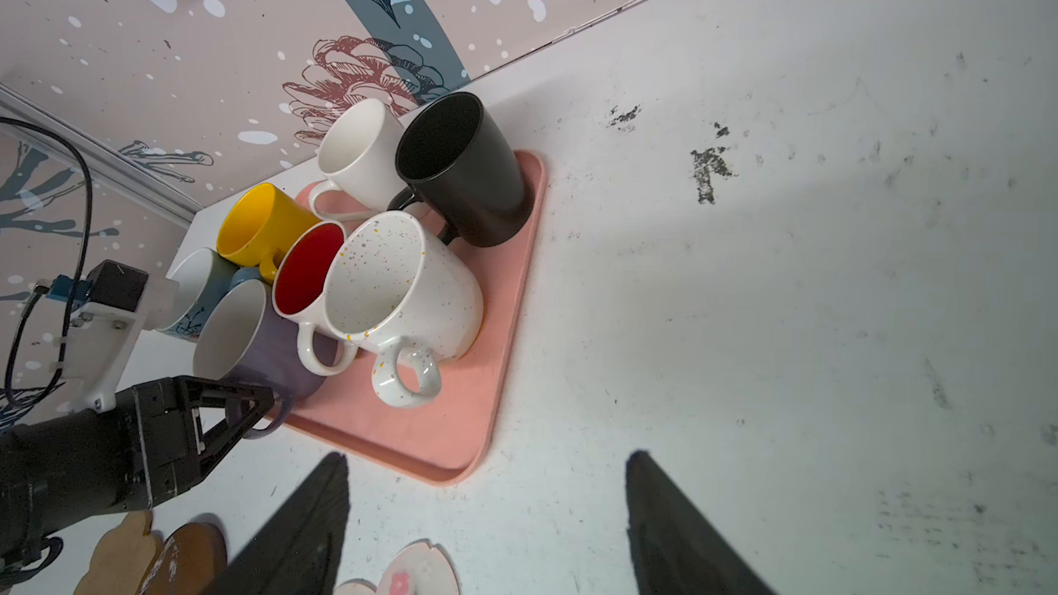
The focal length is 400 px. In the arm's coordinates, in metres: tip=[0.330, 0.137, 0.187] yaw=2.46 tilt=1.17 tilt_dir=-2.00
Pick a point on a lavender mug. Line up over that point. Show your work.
Lavender mug: pixel (262, 347)
Where the gripper would land: (643, 517)
Error right in the picture ≈ -0.256 m
Error up in the picture ≈ 0.114 m
Picture right, in the arm's axes = (cos(yaw), sin(yaw)) = (cos(2.46), sin(2.46)) = (-0.777, 0.630)
Picture up, in the arm's axes = (-sin(yaw), cos(yaw)) = (-0.630, -0.777)
Move = error right · picture right + error up · picture up = -0.256 · (-0.777, 0.630) + 0.114 · (-0.630, -0.777) = (0.127, -0.250) m
Goal = tip + move = (0.330, 0.137) + (0.127, -0.250) = (0.457, -0.113) m
Distance to move = √(0.127² + (-0.250)²) = 0.280 m
Already lined up (within 0.02 m)? 0.280 ≥ 0.02, so no
